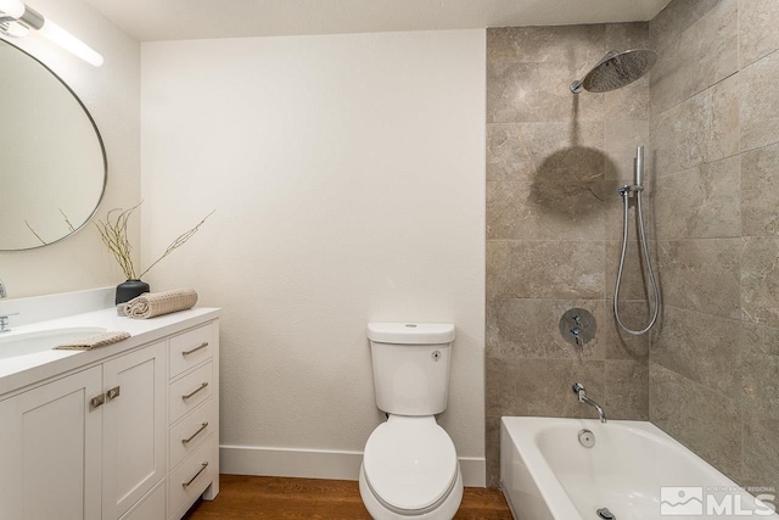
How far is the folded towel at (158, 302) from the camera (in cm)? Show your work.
Opposite edges: (119, 312), (198, 294)
Real size ≈ 32.4 cm
Size in pixels = √((198 - 119)² + (312 - 294)²) = 81 px
Focal length ≈ 360 px
Distance from the camera = focal length · real size / size in pixels = 360 · 32.4 / 81 = 144.0 cm
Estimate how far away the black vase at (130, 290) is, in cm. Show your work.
Opposite edges: (114, 301), (149, 285)
Real size ≈ 17.0 cm
Size in pixels = √((149 - 114)² + (301 - 285)²) = 38 px
Distance from the camera = focal length · real size / size in pixels = 360 · 17.0 / 38 = 161.1 cm
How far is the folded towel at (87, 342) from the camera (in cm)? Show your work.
Opposite edges: (57, 350), (127, 332)
Real size ≈ 21.1 cm
Size in pixels = √((127 - 57)² + (350 - 332)²) = 72 px
Distance from the camera = focal length · real size / size in pixels = 360 · 21.1 / 72 = 105.5 cm
